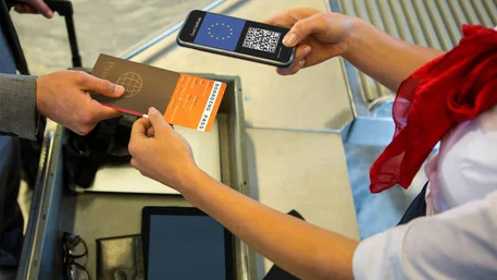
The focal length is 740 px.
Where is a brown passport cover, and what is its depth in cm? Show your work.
Location: (136, 85)
Edges: (91, 72), (172, 95)
Span in the image = sqrt((172 - 91)^2 + (95 - 72)^2) = 84 px
Actual span ≈ 12.2 cm
Distance = focal length * actual span / span in the image = 740 * 12.2 / 84 = 107.5 cm
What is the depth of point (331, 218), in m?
1.229
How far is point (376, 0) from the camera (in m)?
1.574
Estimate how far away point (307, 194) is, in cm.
126.2
